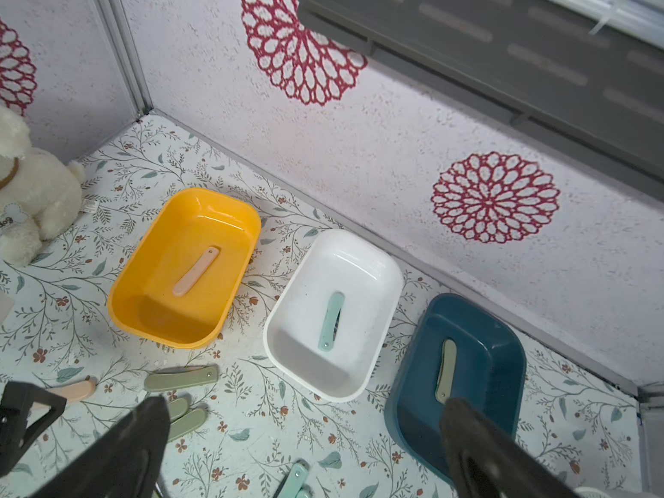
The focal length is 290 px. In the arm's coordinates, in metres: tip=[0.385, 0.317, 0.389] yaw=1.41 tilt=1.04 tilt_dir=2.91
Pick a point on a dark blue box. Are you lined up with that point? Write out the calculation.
Dark blue box: pixel (410, 400)
Spot straight below the gripper: (273, 440)
Error right in the picture ~ 0.214 m
Error up in the picture ~ 0.054 m
Picture right, in the arm's axes = (cos(yaw), sin(yaw)) = (cos(1.41), sin(1.41)) = (0.160, 0.987)
Picture up, in the arm's axes = (-sin(yaw), cos(yaw)) = (-0.987, 0.160)
Move = error right * picture right + error up * picture up = 0.214 * (0.160, 0.987) + 0.054 * (-0.987, 0.160) = (-0.019, 0.220) m
Goal = tip + move = (0.385, 0.317) + (-0.019, 0.220) = (0.366, 0.537) m
Distance to move = sqrt((-0.019)**2 + 0.220**2) = 0.221 m
Lined up (within 0.02 m)? 0.221 >= 0.02, so no
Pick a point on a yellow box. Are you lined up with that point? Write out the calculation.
Yellow box: pixel (129, 307)
Spot straight below the gripper: (273, 440)
Error right in the picture ~ -0.231 m
Error up in the picture ~ 0.157 m
Picture right, in the arm's axes = (cos(yaw), sin(yaw)) = (cos(1.41), sin(1.41)) = (0.160, 0.987)
Picture up, in the arm's axes = (-sin(yaw), cos(yaw)) = (-0.987, 0.160)
Move = error right * picture right + error up * picture up = -0.231 * (0.160, 0.987) + 0.157 * (-0.987, 0.160) = (-0.192, -0.203) m
Goal = tip + move = (0.385, 0.317) + (-0.192, -0.203) = (0.193, 0.114) m
Distance to move = sqrt((-0.192)**2 + (-0.203)**2) = 0.279 m
Lined up (within 0.02 m)? 0.279 >= 0.02, so no
